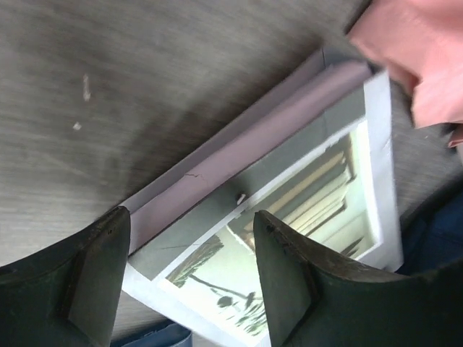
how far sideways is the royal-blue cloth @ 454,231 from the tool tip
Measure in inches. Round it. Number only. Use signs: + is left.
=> -10
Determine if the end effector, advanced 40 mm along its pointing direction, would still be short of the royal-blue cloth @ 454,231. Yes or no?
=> yes
